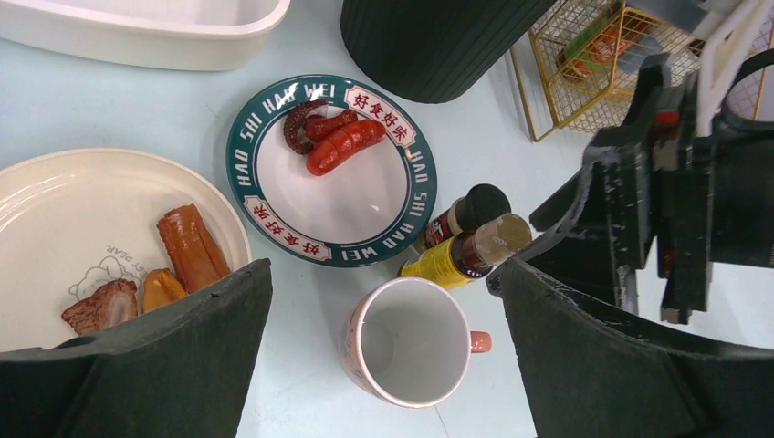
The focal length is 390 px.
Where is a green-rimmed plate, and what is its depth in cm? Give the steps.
Position in the image: (342, 218)
Endpoints: (244, 107), (418, 233)
Span in pixels = sqrt((418 - 244)^2 + (233 - 107)^2) = 215 px
Physical span ≈ 19.8 cm
Depth = focal length * physical span / span in pixels = 390 * 19.8 / 215 = 35.9 cm
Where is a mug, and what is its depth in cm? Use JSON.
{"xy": [410, 342], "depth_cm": 31.8}
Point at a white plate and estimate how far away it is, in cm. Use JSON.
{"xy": [87, 198], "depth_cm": 29.6}
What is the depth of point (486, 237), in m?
0.25
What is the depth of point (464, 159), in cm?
45.5
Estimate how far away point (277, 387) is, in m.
0.31
